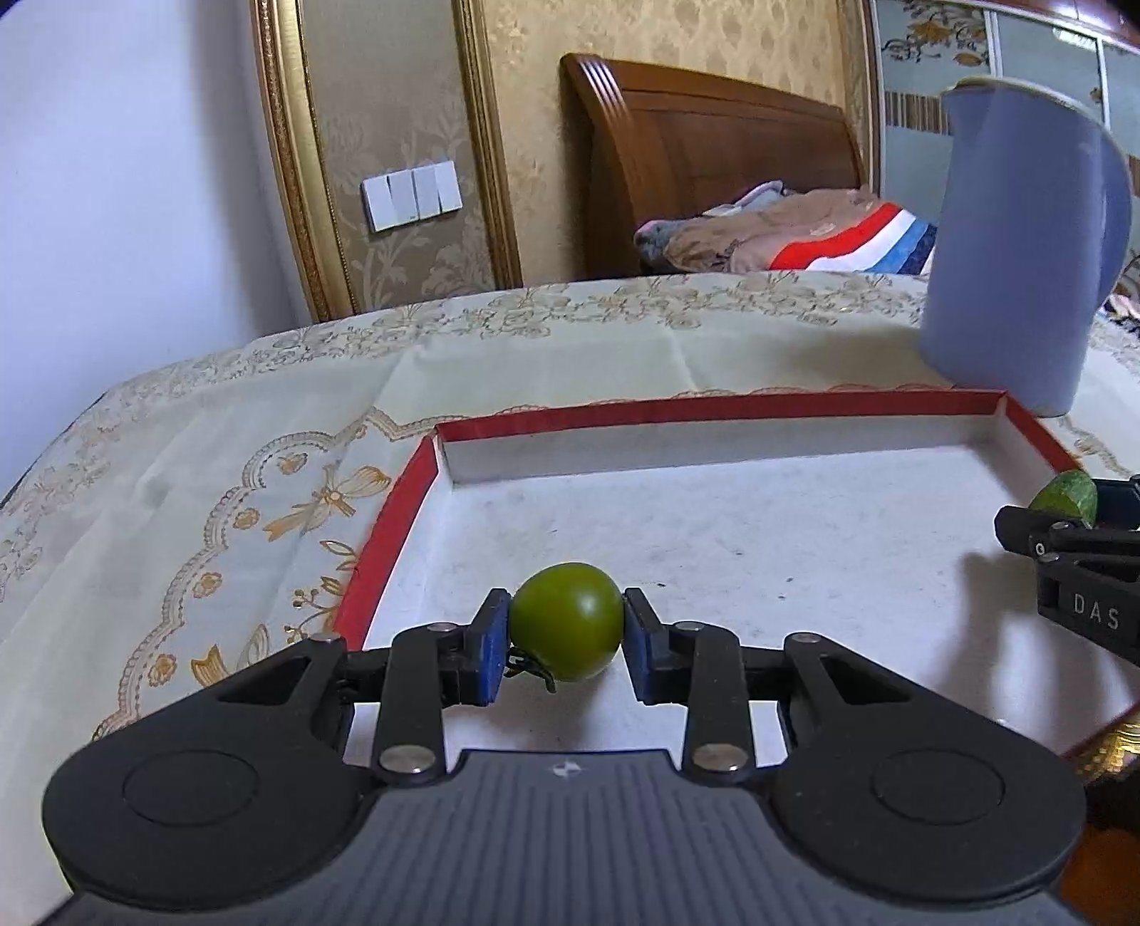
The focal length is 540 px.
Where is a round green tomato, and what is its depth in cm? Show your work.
Position in the image: (568, 612)
Edges: (526, 581), (613, 654)
Size in the image = √((613 - 526)² + (654 - 581)²) = 114 px
Real size ≈ 3.1 cm
Distance from the camera = focal length × real size / size in the image = 540 × 3.1 / 114 = 14.7 cm
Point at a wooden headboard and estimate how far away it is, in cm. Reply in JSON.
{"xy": [682, 142], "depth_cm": 109.3}
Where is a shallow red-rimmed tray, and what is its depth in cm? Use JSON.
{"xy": [841, 516], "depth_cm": 21.4}
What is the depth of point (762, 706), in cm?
14.8
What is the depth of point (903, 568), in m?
0.19
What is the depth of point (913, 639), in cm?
15.9
